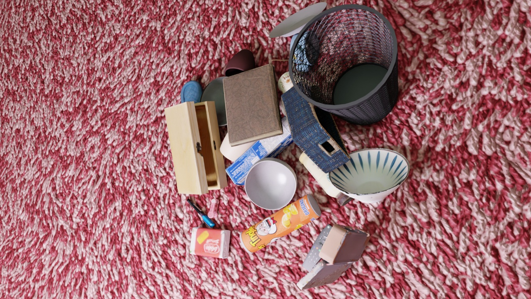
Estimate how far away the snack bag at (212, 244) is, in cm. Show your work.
Endpoints: (190, 240), (229, 244)
Physical span ≈ 10.8 cm
Apparent span = sqrt((229 - 190)^2 + (244 - 240)^2) = 39 px
Focal length ≈ 380 px
Depth = focal length * physical span / apparent span = 380 * 10.8 / 39 = 105.2 cm
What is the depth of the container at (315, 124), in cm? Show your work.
Endpoints: (293, 87), (330, 171)
Physical span ≈ 21.8 cm
Apparent span = sqrt((330 - 293)^2 + (171 - 87)^2) = 92 px
Depth = focal length * physical span / apparent span = 380 * 21.8 / 92 = 90.0 cm
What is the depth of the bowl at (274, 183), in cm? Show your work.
Endpoints: (244, 184), (297, 184)
Physical span ≈ 13.7 cm
Apparent span = 297 - 244 = 53 px
Depth = focal length * physical span / apparent span = 380 * 13.7 / 53 = 98.2 cm
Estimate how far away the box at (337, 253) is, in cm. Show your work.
Endpoints: (337, 224), (302, 289)
Physical span ≈ 15.9 cm
Apparent span = sqrt((337 - 302)^2 + (289 - 224)^2) = 74 px
Depth = focal length * physical span / apparent span = 380 * 15.9 / 74 = 81.6 cm
